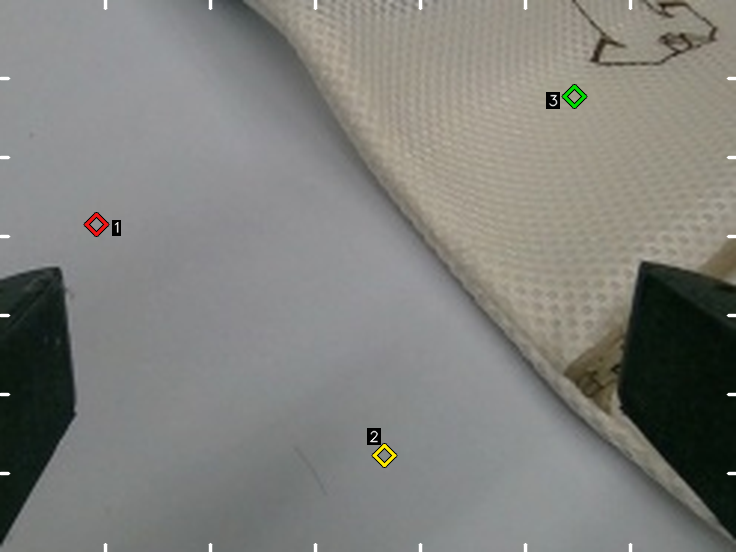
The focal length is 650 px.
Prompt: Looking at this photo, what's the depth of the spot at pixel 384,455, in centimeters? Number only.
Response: 15.8

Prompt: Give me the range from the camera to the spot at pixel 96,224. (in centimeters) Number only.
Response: 18.4

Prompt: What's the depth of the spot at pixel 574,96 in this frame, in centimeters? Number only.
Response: 23.1

